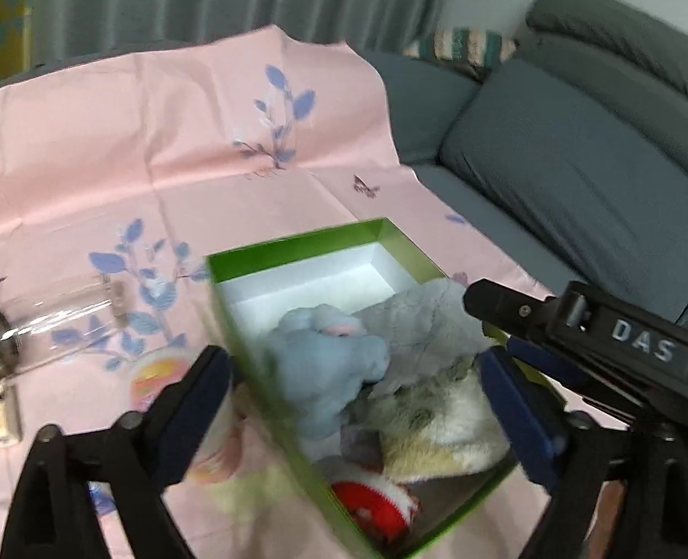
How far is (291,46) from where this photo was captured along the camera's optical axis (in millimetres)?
497

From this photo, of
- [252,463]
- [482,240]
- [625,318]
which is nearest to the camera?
[625,318]

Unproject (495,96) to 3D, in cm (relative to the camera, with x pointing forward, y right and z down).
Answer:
(65.7, 35.6, -42.9)

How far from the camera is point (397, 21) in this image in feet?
3.279

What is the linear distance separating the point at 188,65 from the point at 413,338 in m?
0.526

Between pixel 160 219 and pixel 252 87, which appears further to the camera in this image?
pixel 252 87

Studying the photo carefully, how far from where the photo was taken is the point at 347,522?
14.9 cm

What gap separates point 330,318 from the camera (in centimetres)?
22.8

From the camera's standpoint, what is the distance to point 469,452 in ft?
0.631

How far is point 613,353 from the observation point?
7.6 cm

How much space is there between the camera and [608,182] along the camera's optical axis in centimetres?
50.3

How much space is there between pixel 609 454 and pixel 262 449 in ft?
0.781

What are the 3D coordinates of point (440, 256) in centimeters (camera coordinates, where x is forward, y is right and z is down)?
(47.7, 14.0, -3.2)

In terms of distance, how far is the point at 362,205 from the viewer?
521 mm

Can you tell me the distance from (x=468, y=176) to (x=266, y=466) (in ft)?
2.288

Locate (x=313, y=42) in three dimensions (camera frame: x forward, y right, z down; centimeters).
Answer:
(90.1, -10.7, -76.3)

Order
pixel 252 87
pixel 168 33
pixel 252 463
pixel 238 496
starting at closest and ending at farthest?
pixel 238 496 < pixel 252 463 < pixel 252 87 < pixel 168 33

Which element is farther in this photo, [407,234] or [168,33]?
[168,33]

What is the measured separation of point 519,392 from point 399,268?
0.288 metres

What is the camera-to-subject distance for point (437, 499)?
0.208m

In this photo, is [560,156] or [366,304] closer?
[366,304]

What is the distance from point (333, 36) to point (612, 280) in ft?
3.615

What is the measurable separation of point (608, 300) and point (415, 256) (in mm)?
265
